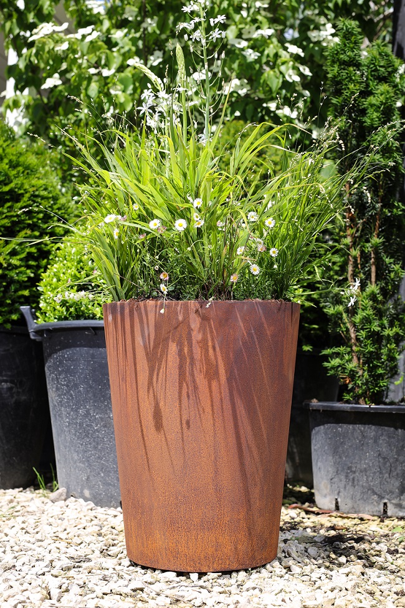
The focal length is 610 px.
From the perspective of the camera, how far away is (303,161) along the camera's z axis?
1950 millimetres

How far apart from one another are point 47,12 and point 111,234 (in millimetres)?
3145

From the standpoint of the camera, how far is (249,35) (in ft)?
13.3

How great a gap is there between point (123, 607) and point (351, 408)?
4.46 ft

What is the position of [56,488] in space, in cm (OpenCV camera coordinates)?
(-70, 88, 292)

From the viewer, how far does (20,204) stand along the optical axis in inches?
117

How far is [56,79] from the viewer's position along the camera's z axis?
4281mm

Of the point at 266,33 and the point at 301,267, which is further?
the point at 266,33

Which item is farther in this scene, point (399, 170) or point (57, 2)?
point (57, 2)

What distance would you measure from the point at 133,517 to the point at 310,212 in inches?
43.4

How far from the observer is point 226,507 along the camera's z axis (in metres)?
1.75

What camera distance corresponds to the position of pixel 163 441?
1.75 meters

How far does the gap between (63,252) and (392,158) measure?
1.62 metres

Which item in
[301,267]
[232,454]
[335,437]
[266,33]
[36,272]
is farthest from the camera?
[266,33]

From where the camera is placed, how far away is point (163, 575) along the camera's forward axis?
1797 mm

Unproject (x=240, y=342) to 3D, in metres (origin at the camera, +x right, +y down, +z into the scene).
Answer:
(0.11, 0.11, 1.76)

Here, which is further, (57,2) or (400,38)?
(57,2)

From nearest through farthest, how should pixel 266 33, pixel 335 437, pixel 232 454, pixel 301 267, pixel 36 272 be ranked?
pixel 232 454, pixel 301 267, pixel 335 437, pixel 36 272, pixel 266 33

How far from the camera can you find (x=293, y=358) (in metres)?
1.91

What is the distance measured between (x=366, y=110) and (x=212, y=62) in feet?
6.28

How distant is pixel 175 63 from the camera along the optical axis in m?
4.09

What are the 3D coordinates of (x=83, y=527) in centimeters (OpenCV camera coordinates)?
(-45, 85, 232)

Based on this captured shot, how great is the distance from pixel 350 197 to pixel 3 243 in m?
1.66
